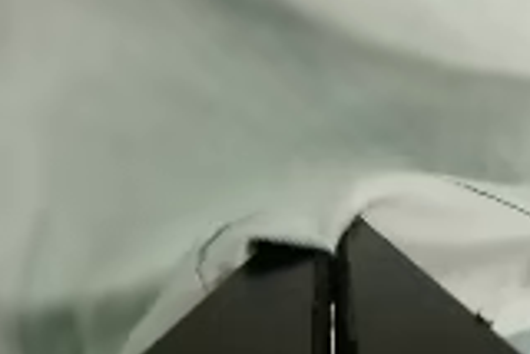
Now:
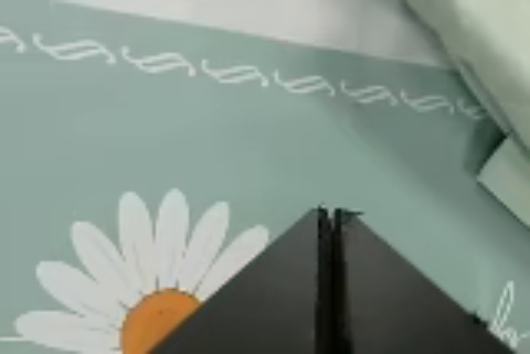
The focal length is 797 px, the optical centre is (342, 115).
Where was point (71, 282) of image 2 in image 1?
out of view
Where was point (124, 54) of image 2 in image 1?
out of view
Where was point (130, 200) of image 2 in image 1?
out of view
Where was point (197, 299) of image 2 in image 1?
out of view
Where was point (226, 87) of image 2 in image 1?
out of view
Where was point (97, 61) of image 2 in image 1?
out of view
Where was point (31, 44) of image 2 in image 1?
out of view
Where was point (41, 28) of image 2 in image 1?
out of view
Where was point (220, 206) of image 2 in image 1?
out of view
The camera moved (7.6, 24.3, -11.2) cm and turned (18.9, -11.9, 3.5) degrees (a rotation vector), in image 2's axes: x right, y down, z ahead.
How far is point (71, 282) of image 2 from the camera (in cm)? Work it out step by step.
In image 1: out of view, so can't triangulate
Depth by eye: about 31.6 cm
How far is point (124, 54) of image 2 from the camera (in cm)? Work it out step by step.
In image 1: out of view, so can't triangulate
Depth by eye: about 33.3 cm
